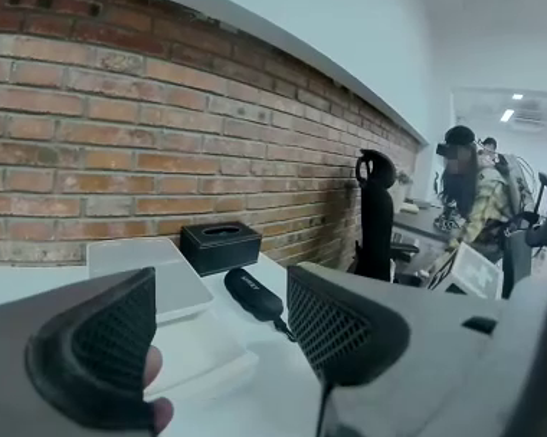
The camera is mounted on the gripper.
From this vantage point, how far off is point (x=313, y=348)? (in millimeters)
Around 91 millimeters.
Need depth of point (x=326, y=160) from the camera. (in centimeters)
The depth is 97.7 centimeters.
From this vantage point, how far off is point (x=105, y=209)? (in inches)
Estimated at 16.4 inches.
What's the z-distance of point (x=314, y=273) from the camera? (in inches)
Looks like 3.7 inches.
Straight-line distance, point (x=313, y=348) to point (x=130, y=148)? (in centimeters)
Just about 51.1 centimeters.
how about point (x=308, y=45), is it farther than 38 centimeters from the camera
yes
